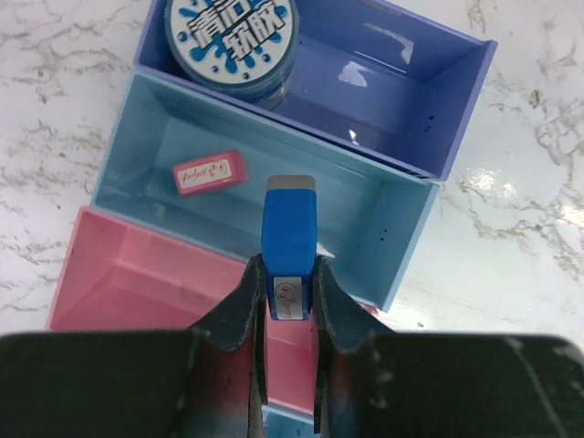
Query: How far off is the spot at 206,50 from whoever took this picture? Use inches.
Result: 6.8 in
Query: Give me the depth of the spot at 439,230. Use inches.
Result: 10.6 in
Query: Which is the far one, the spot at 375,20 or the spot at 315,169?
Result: The spot at 315,169
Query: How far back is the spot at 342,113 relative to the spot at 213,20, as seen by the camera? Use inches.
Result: 3.0 in
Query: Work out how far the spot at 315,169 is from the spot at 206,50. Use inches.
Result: 4.3 in
